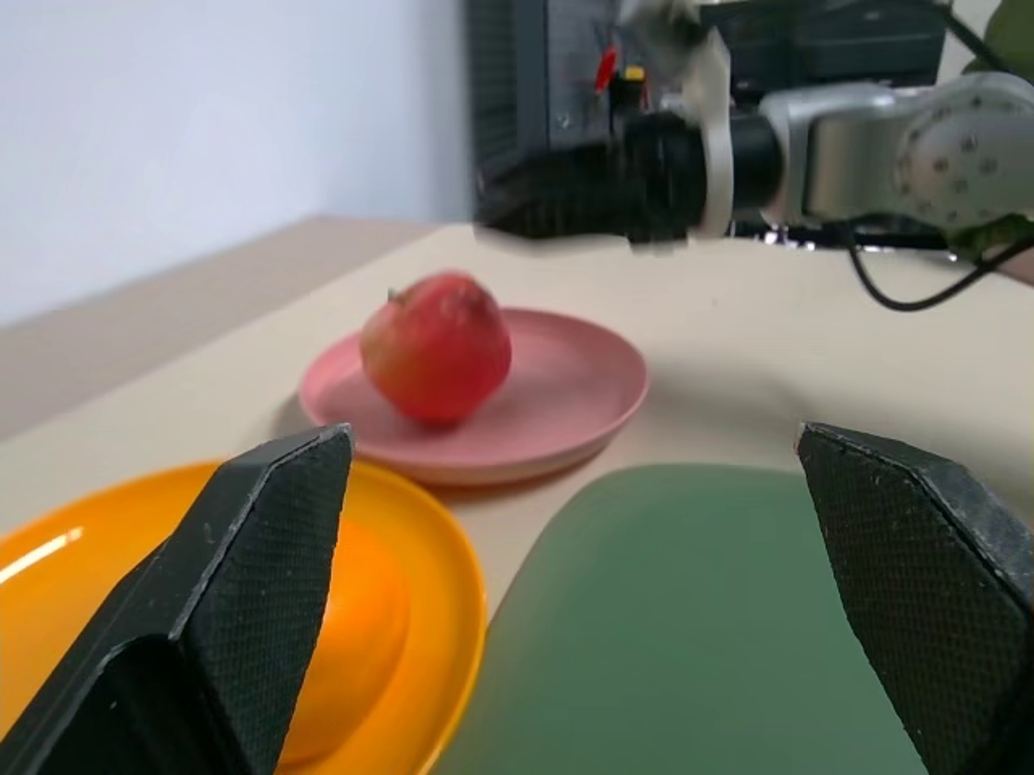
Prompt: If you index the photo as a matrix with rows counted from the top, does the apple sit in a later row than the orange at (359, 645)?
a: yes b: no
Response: b

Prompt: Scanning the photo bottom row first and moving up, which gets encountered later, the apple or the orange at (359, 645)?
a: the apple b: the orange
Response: a

